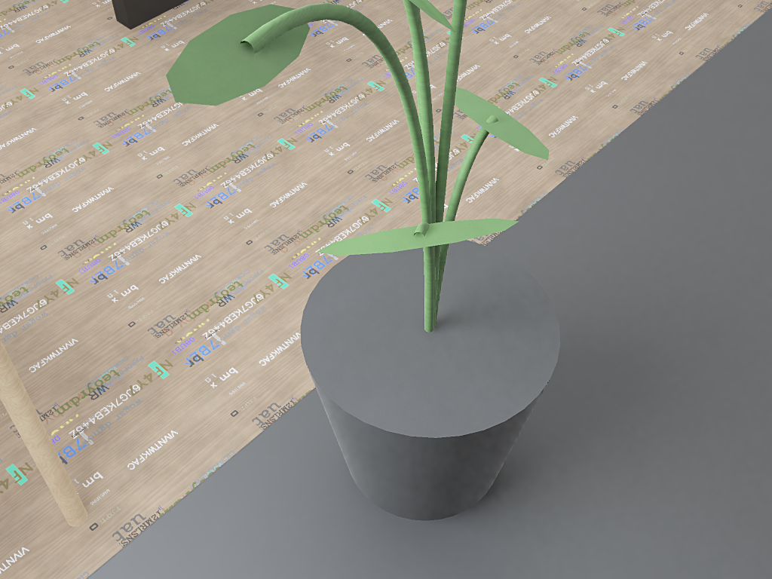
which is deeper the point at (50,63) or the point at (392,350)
the point at (50,63)
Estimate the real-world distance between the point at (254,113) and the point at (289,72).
around 0.15 m
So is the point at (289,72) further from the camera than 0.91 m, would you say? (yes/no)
yes
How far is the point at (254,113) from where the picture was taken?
around 1.85 m
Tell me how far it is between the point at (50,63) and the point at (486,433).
around 1.83 m
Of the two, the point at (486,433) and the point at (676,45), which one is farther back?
the point at (676,45)
